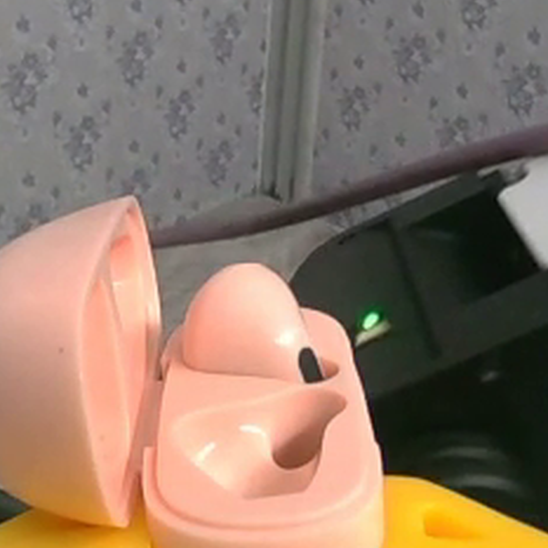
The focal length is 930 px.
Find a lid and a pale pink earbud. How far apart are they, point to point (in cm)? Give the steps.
Lid: at (50, 323), depth ≈ 7.3 cm
Pale pink earbud: at (245, 323), depth ≈ 9.4 cm
Difference in the image plane ≈ 1.6 cm
Depth difference = 9.4 − 7.3 = 2.1 cm
Distance = √(difference in the image plane² + depth difference²) = √(1.6² + 2.1²) = 2.6 cm
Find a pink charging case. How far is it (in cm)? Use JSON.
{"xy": [250, 459], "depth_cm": 8.3}
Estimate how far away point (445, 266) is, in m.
0.198
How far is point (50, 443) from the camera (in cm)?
7.1
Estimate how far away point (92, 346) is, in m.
0.074
